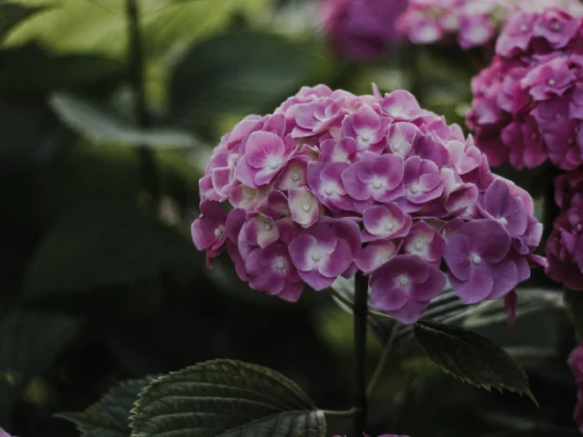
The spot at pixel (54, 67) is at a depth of 96.4cm.
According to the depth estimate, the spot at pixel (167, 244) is 94.1cm from the camera.
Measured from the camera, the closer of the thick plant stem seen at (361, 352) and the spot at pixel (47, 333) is the thick plant stem seen at (361, 352).
